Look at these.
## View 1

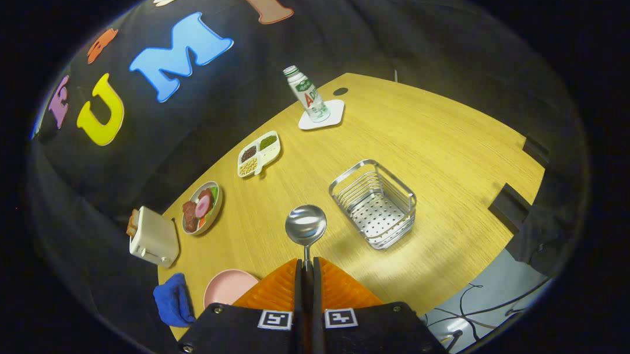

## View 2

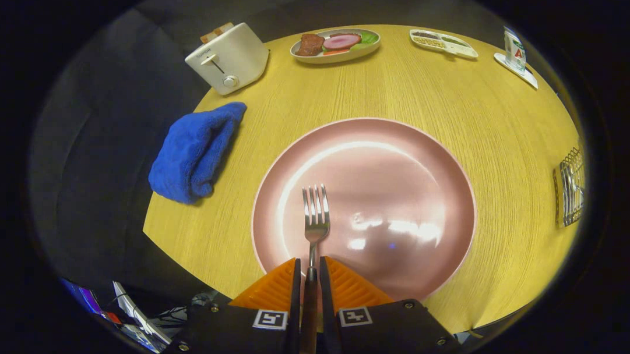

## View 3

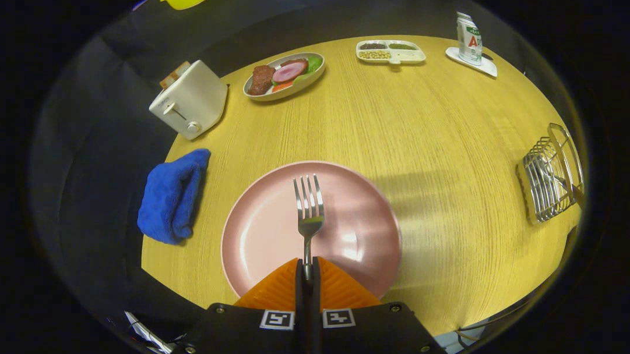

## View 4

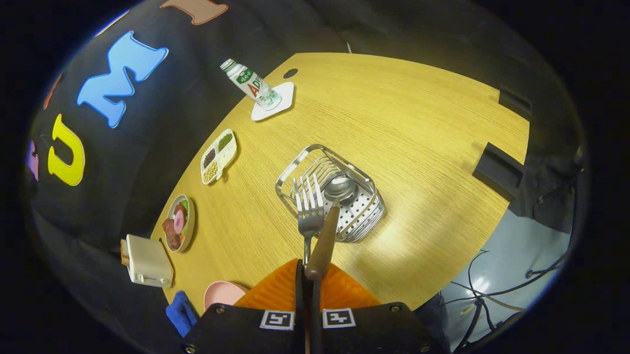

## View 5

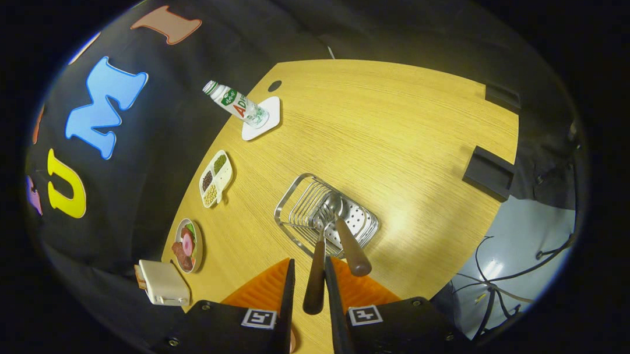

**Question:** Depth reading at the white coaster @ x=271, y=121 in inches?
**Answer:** 17.8 inches.

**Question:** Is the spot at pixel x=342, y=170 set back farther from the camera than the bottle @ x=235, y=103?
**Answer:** Nope.

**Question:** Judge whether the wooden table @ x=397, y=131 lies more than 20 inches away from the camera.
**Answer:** Nope.

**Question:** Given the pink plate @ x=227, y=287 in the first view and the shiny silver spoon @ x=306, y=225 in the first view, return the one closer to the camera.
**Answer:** The shiny silver spoon.

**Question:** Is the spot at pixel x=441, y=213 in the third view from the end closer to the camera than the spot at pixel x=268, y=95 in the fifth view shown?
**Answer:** Yep.

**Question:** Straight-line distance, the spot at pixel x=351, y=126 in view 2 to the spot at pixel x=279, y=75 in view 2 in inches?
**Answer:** 9.8 inches.

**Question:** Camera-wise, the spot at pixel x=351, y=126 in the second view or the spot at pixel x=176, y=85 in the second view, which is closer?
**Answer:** The spot at pixel x=351, y=126 in the second view.

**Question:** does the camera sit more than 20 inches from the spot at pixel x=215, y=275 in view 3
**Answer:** Nope.

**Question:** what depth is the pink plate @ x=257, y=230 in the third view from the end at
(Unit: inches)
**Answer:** 7.9 inches.

